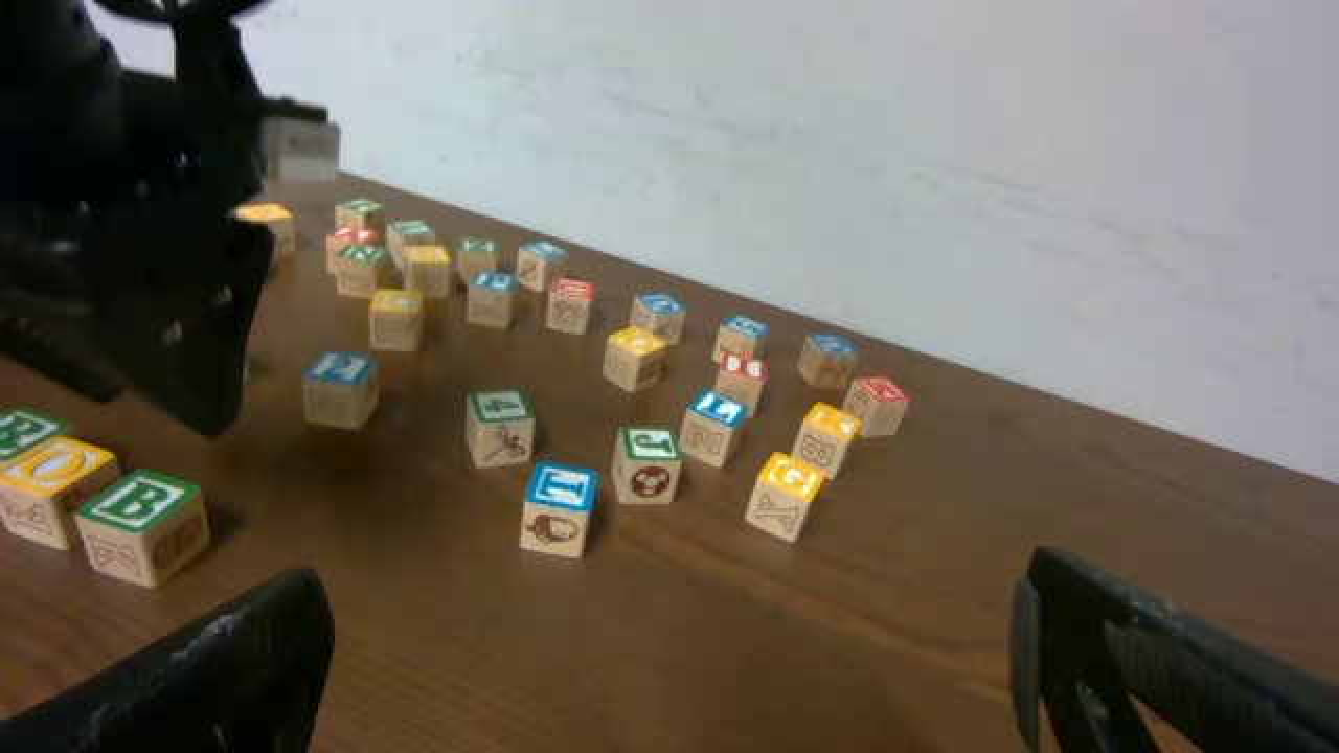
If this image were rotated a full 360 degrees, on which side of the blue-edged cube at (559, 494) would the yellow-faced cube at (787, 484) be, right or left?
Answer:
right
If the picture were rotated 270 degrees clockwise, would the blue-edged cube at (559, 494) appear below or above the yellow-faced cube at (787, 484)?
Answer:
below
